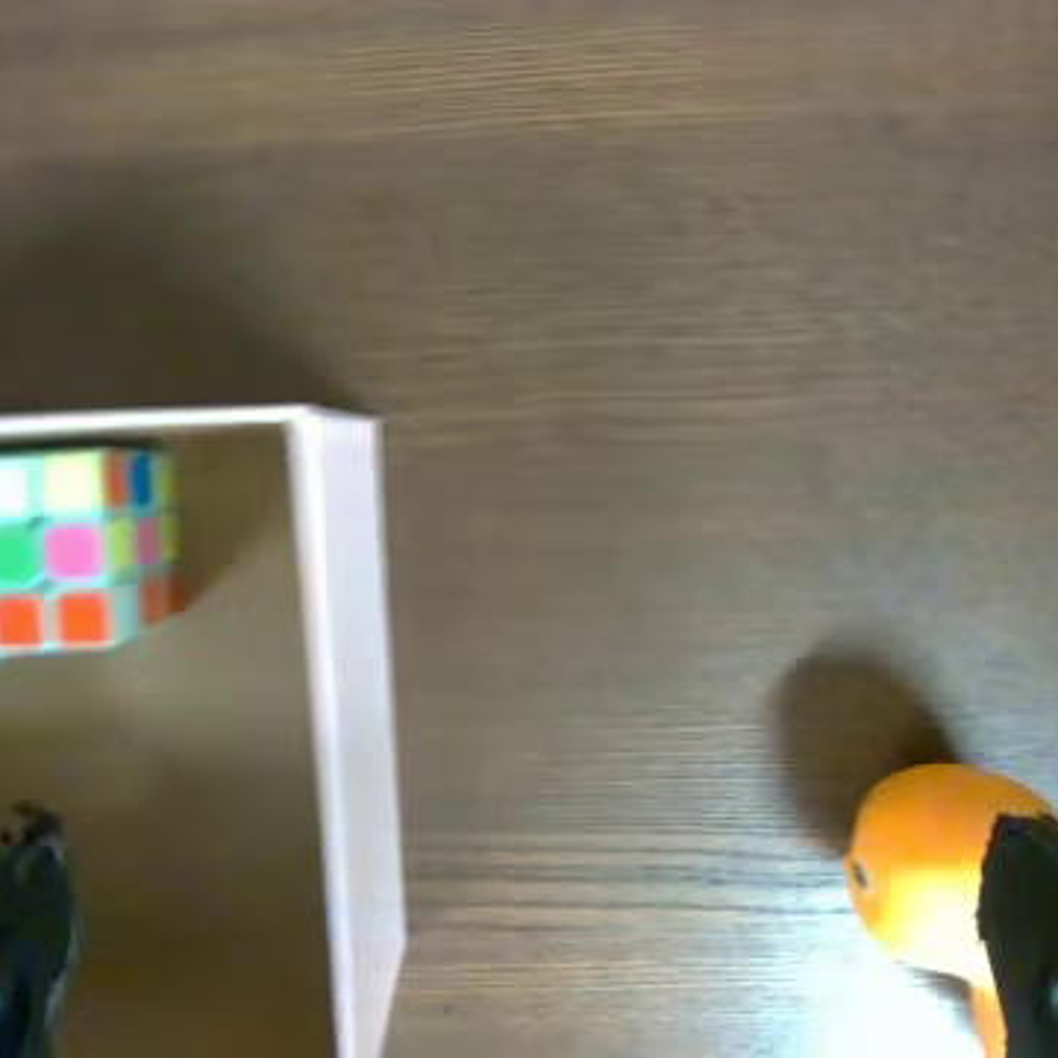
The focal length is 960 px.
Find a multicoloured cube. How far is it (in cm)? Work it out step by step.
Location: (39, 527)
Edges: (35, 454), (49, 650)
Size in the image = sqrt((49 - 35)^2 + (650 - 454)^2) = 196 px
True size: about 5.6 cm
Distance from the camera = focal length * true size / size in the image = 960 * 5.6 / 196 = 27.4 cm
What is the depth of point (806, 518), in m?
0.32
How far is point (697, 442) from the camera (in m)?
0.32
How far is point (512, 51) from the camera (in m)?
0.31
